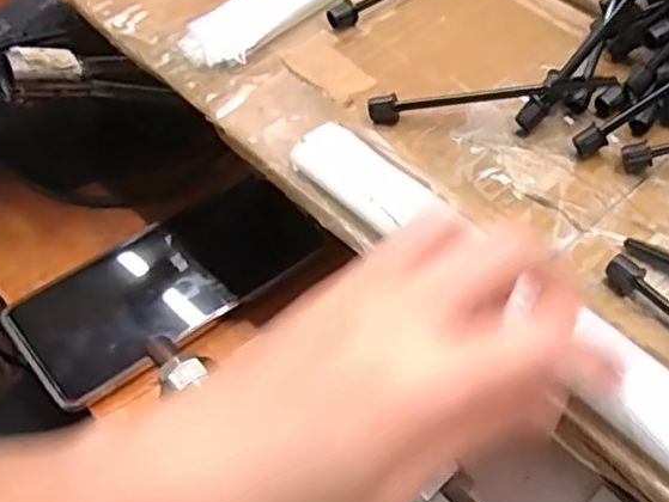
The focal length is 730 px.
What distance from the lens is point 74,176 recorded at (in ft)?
1.59

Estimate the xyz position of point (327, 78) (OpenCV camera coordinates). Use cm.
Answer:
(-0.1, -7.5, 33.3)

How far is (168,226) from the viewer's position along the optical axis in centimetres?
46.5

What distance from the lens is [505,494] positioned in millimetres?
292

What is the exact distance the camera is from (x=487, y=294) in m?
0.18

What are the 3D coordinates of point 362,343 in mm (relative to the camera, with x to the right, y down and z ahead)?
(8, 23, 179)

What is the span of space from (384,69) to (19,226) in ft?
0.85

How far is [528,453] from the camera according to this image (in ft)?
0.96

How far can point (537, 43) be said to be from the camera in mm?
333

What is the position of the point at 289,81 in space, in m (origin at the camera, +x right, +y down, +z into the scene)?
(-0.017, -0.073, 0.335)

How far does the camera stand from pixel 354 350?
17.9 centimetres

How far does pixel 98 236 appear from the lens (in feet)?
1.50

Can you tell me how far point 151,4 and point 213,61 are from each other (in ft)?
0.20

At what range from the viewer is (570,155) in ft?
0.95

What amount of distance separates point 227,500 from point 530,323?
0.08 meters

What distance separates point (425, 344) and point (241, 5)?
0.754 feet

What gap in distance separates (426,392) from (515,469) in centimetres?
14.5
